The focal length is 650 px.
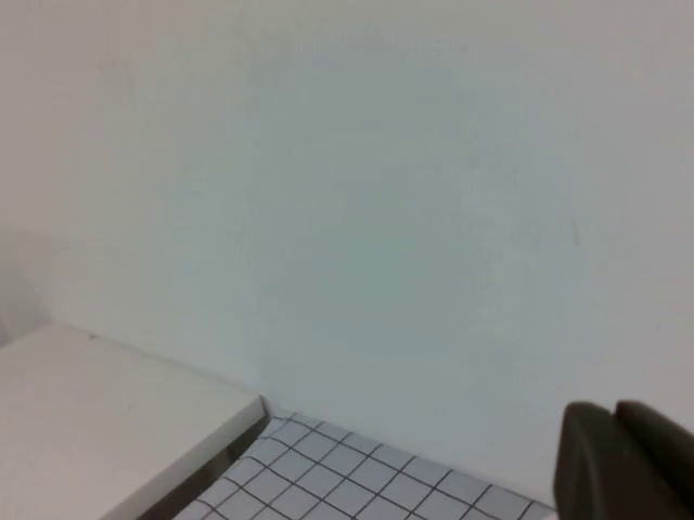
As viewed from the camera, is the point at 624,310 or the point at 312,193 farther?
the point at 312,193

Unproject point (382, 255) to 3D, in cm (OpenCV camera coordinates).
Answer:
(4.1, -1.2, 61.0)

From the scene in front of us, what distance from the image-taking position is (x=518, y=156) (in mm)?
487

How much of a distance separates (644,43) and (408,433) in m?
0.457

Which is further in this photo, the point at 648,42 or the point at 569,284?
the point at 569,284

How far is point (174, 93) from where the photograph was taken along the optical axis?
0.686 metres

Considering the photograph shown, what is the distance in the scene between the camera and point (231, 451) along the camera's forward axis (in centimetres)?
81.3

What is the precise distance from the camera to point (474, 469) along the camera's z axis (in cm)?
67.7

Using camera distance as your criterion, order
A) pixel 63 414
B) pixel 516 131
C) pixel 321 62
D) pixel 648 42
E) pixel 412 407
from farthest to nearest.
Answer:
pixel 63 414 → pixel 412 407 → pixel 321 62 → pixel 516 131 → pixel 648 42

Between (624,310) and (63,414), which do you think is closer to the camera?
(624,310)

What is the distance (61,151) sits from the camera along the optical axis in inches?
34.39

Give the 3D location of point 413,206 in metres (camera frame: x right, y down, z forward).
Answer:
(0.065, -0.053, 0.565)

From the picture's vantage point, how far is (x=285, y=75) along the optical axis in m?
0.586

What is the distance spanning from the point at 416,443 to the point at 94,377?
1.629 ft

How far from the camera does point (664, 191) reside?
0.438 metres

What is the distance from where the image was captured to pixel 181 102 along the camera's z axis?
0.686 metres

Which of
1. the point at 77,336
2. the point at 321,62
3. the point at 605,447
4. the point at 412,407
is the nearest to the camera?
the point at 605,447

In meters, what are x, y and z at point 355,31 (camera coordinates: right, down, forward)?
(0.014, -0.188, 0.524)

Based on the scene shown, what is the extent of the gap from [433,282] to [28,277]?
31.57 inches

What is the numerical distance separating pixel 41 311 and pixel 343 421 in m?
0.653

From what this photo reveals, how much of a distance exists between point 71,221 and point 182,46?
40.3 centimetres

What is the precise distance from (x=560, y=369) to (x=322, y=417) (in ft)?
1.086

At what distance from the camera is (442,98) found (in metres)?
0.503
